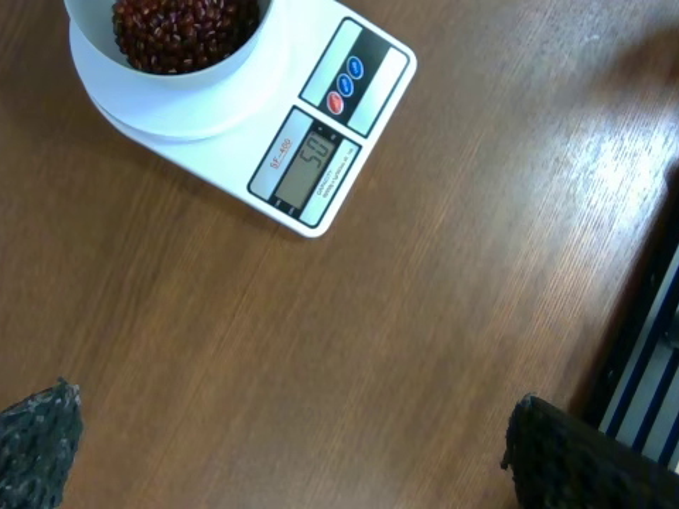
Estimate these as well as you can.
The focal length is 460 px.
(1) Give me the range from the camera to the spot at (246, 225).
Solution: 12.9 inches
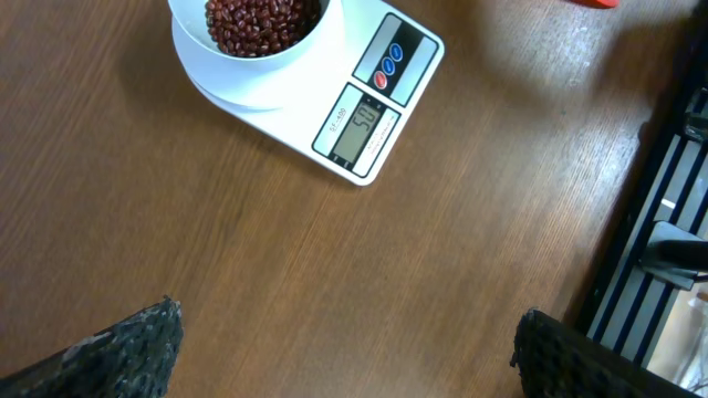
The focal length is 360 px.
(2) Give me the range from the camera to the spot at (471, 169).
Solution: 13.2 inches
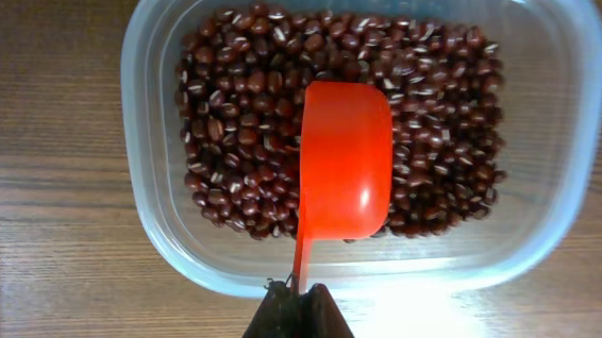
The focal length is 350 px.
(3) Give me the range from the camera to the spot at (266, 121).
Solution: 5.2 inches
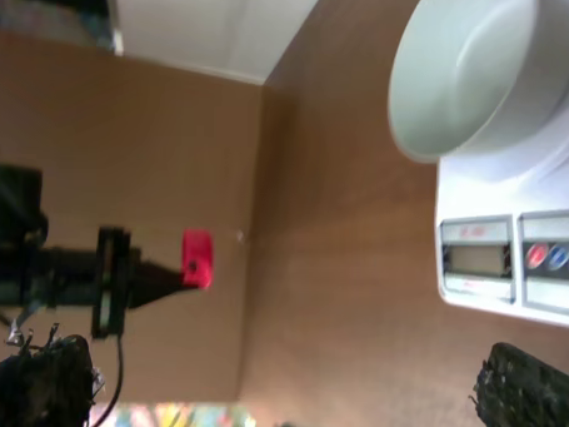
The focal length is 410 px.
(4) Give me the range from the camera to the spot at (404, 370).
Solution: 14.8 inches
